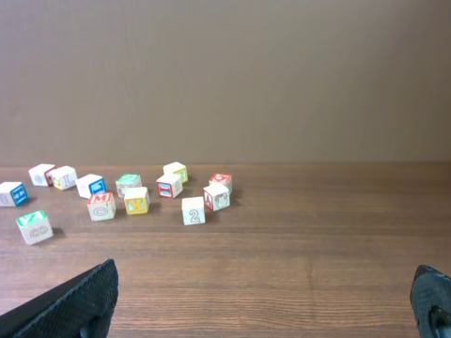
### After going 44 cm forward, am I still short of the yellow-faced cube at (137, 193)?
1) No
2) Yes
1) No

### If you want to line up with the green-faced cube at (33, 222), is it a left or a right move?
1) left
2) right
1) left

### How far away along the pointing direction is the pale soccer-ball cube at (101, 201) from the gripper fingertips?
1) 22.0 cm
2) 11.2 cm
3) 15.7 cm
4) 30.9 cm
4) 30.9 cm

### Say whether the arm needs to shift left or right to align with the pale soccer-ball cube at (101, 201).
1) right
2) left
2) left

### how far is the yellow-faced cube at (137, 193) off the gripper centerline, left or right?
1) right by 19.5 cm
2) left by 19.5 cm
2) left by 19.5 cm

